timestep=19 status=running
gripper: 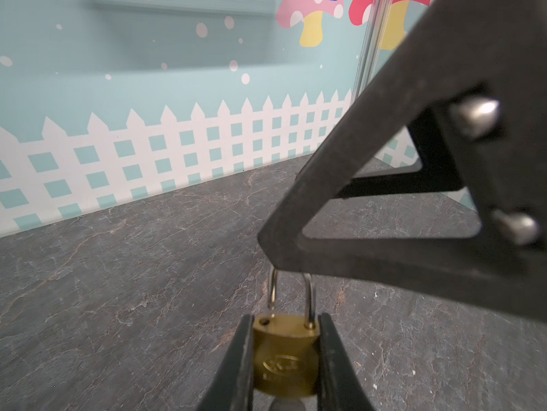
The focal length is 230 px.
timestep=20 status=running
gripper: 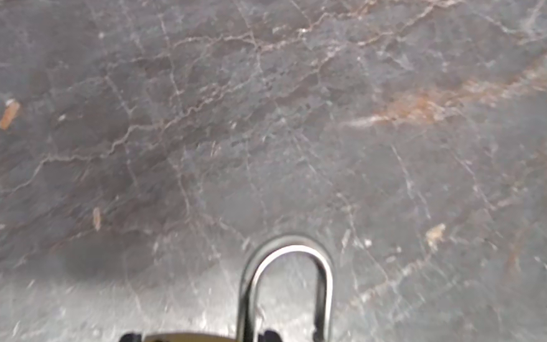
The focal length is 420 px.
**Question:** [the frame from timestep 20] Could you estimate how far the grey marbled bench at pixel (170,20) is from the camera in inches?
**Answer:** About 4.7 inches.

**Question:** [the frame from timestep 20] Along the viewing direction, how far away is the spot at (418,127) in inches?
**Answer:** About 5.8 inches.

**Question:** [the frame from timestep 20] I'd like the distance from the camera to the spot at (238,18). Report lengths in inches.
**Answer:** About 4.9 inches.

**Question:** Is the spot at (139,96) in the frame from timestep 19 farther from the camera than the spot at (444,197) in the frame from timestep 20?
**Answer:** Yes.

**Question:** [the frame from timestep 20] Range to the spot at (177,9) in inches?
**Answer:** About 4.7 inches.

